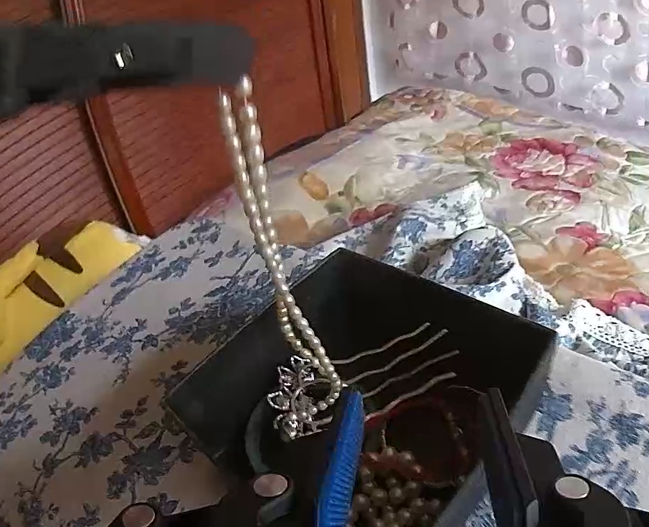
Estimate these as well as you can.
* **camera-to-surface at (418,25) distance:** 1.91 m
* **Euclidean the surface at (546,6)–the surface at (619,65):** 0.40 m
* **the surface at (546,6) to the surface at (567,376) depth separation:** 1.26 m
